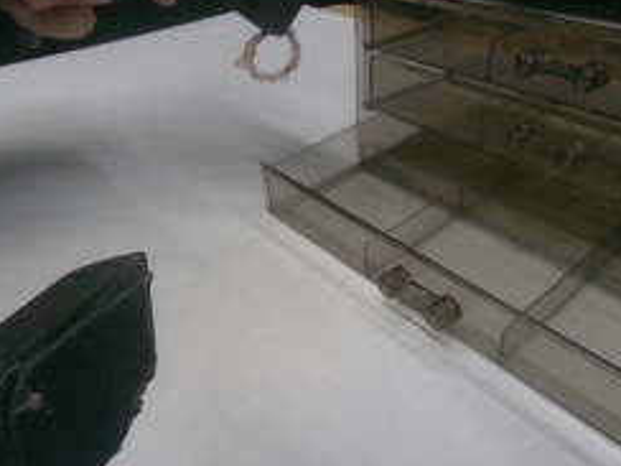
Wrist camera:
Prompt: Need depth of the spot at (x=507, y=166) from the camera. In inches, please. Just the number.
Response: 9.9

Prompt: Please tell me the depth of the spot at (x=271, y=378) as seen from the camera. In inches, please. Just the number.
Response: 8.1

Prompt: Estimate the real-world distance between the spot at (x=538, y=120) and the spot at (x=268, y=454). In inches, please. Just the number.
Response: 6.6

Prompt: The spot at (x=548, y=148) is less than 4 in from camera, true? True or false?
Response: False.

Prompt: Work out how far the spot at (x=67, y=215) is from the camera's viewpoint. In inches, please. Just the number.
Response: 12.2

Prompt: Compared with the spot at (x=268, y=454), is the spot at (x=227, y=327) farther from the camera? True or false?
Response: True.

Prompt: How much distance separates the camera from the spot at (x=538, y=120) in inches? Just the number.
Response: 9.0

